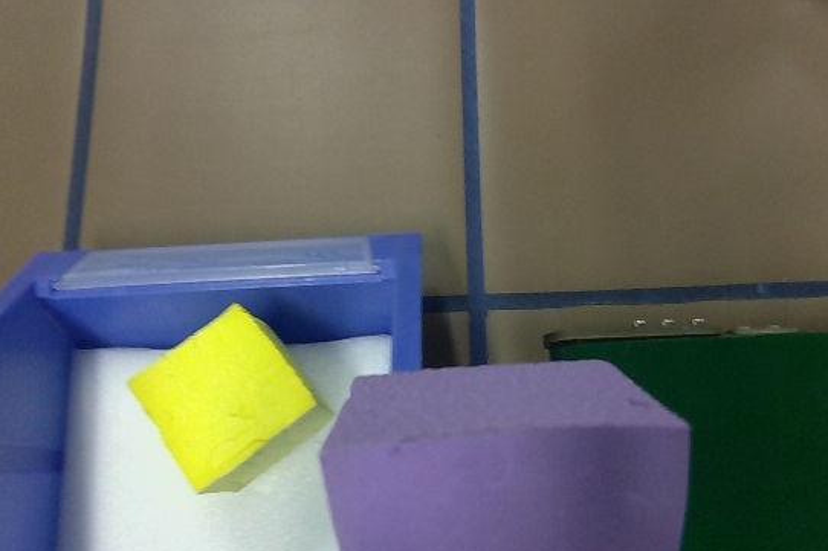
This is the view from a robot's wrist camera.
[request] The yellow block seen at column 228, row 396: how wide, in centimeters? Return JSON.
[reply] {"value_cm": 6.3}
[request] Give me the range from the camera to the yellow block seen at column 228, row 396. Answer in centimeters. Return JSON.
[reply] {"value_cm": 30.5}
